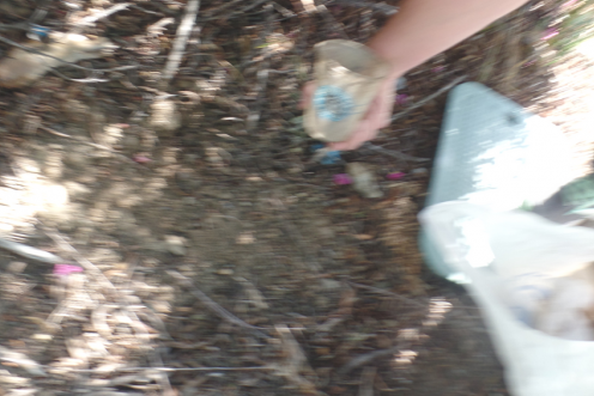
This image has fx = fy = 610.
width of the plastic litter at (341, 89) in scene: 9.0 centimeters
the green sneaker vs the crumpled trash item at (44, 59) farther: The green sneaker
